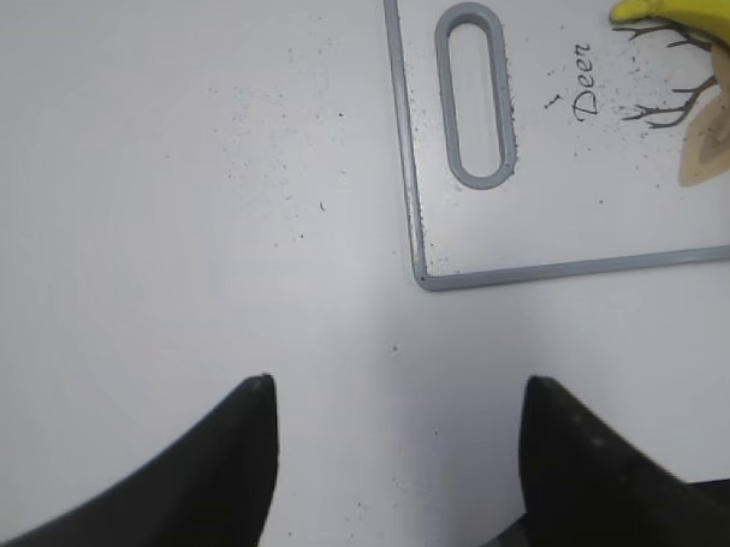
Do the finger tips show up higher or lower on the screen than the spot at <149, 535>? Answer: The finger tips are higher in the shot.
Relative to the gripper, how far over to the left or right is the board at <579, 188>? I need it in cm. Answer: Approximately 10.9 cm to the right.
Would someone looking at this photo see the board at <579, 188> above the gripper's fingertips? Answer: Yes.
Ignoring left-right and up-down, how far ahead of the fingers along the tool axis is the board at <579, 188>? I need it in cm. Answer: The board at <579, 188>: 24.4 cm.
